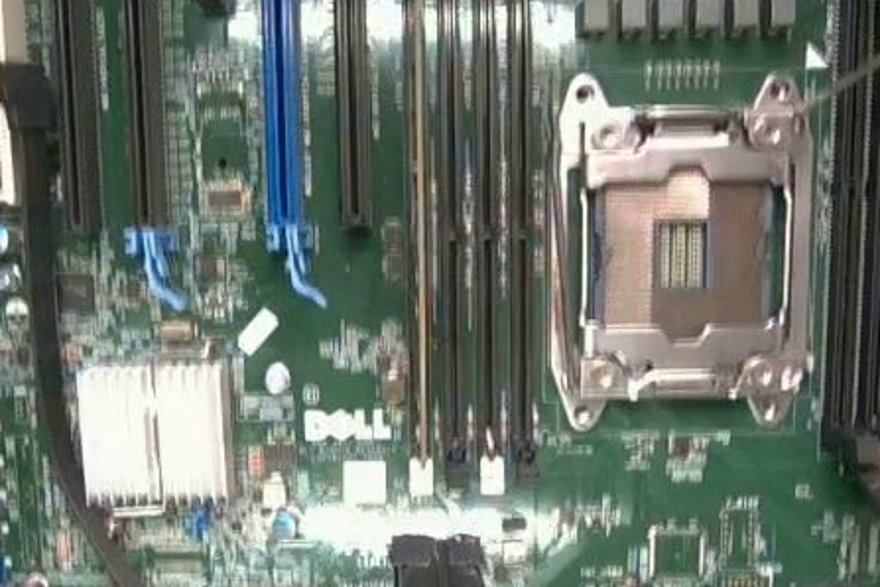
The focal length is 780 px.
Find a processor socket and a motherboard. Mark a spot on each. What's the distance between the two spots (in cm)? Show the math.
Processor socket: at (682, 215), depth ≈ 22.8 cm
Motherboard: at (479, 219), depth ≈ 23.2 cm
Difference in the image plane ≈ 6.0 cm
Depth difference = 23.2 − 22.8 = 0.4 cm
Distance = √(difference in the image plane² + depth difference²) = √(6.0² + 0.4²) = 6.0 cm
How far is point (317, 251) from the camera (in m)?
0.236
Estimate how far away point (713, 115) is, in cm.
22.2
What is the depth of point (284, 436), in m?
0.243
